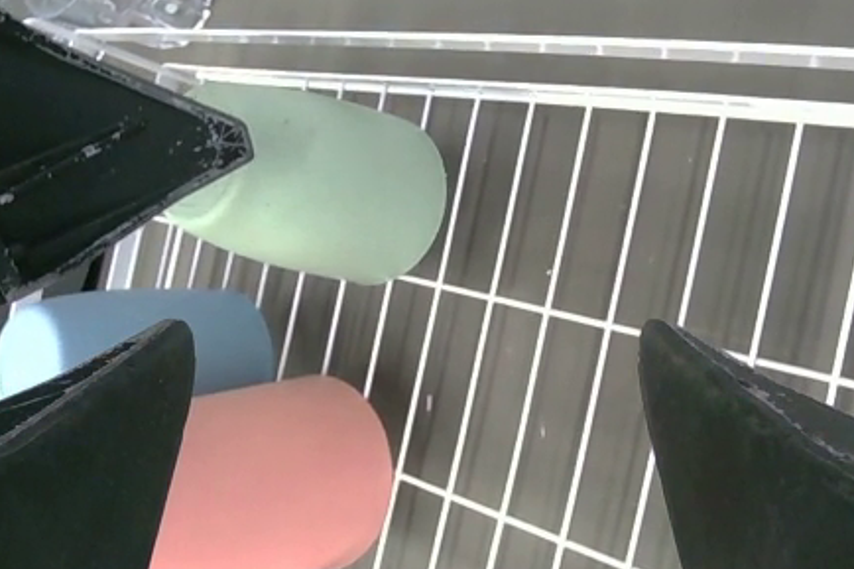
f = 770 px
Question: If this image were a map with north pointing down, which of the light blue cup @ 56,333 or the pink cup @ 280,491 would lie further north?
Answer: The pink cup.

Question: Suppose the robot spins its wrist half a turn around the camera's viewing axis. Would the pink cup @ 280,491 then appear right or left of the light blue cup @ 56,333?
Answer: Left.

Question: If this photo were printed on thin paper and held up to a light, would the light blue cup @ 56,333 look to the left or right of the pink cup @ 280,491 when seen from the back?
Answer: Right.

